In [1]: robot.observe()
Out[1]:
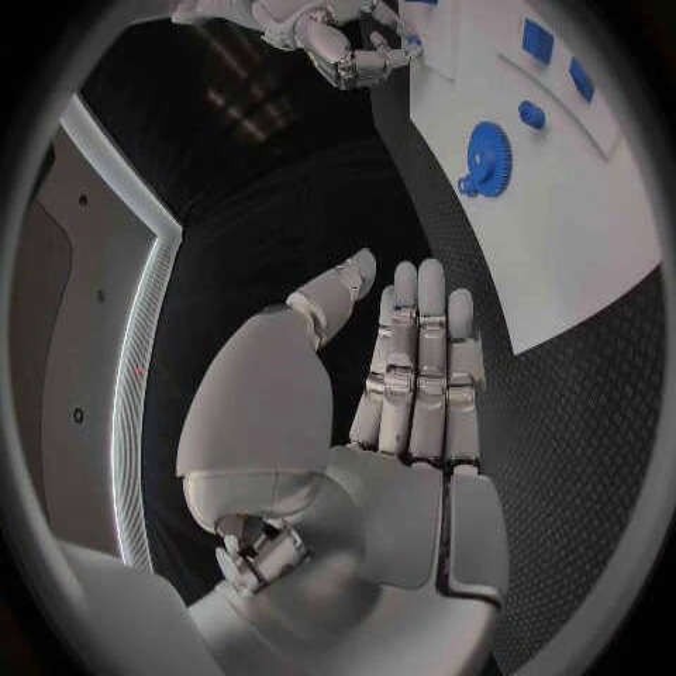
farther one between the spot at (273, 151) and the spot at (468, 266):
the spot at (273, 151)
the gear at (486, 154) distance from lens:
11 cm
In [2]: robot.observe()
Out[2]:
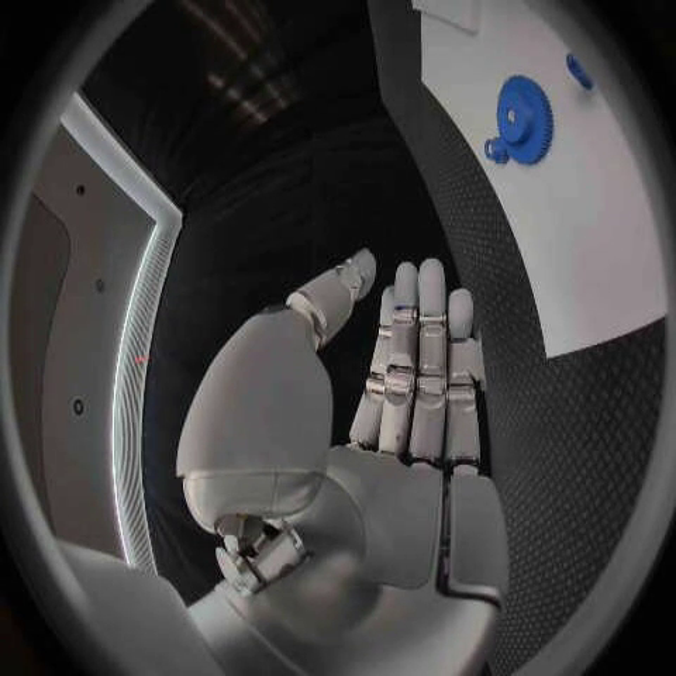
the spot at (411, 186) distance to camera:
75 cm
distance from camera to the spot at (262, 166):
108 cm
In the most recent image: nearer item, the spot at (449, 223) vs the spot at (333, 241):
the spot at (449, 223)
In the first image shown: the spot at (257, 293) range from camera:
94 cm
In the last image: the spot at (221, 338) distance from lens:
90 cm
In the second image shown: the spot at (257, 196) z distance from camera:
103 cm
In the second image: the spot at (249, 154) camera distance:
105 cm
